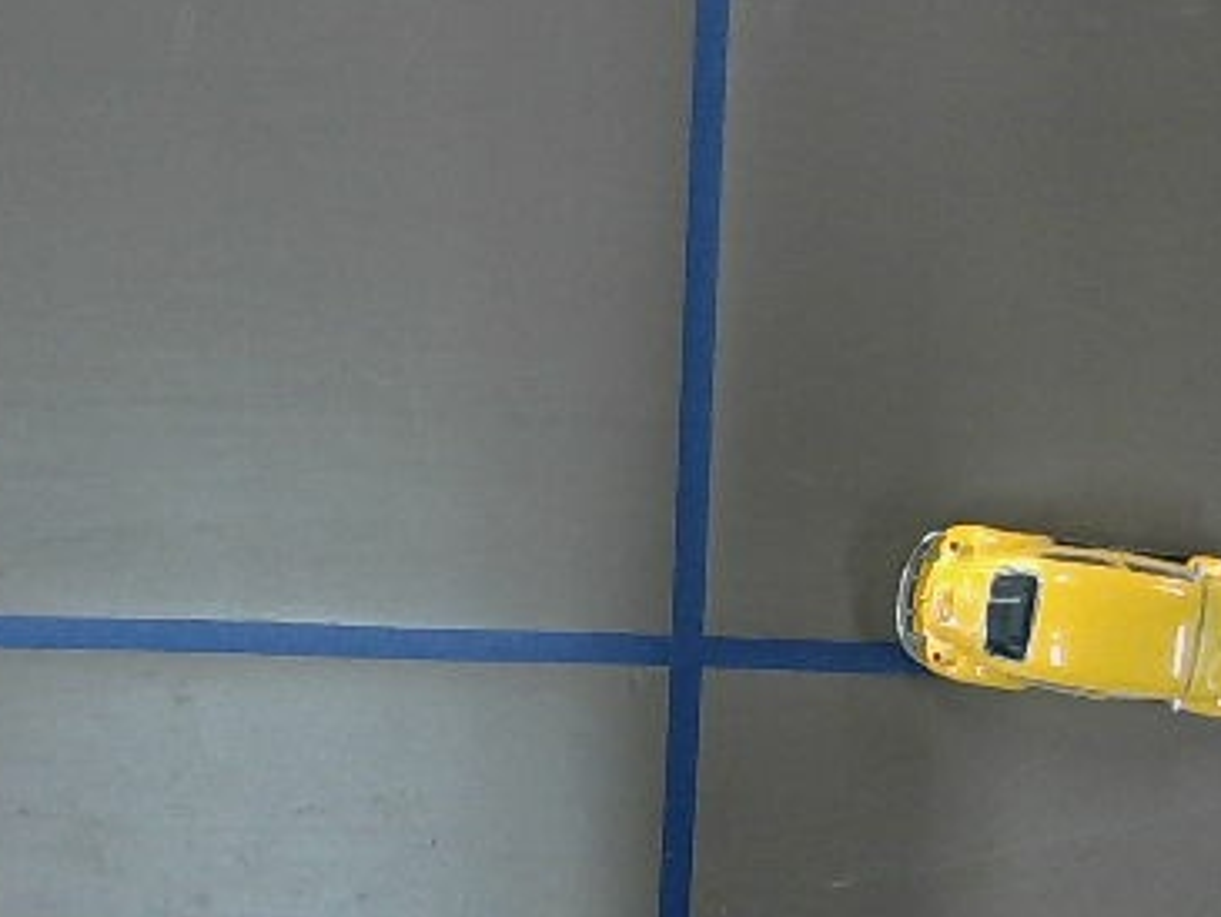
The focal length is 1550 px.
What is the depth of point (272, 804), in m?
0.496
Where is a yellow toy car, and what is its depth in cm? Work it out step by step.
Pixel: (1212, 634)
Endpoints: (1095, 694), (1115, 548)
Size in pixels = √((1115 - 1095)² + (694 - 548)²) = 147 px
True size ≈ 4.4 cm
Depth = focal length · true size / size in pixels = 1550 · 4.4 / 147 = 46.4 cm
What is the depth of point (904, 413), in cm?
48.2
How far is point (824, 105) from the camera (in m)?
0.470
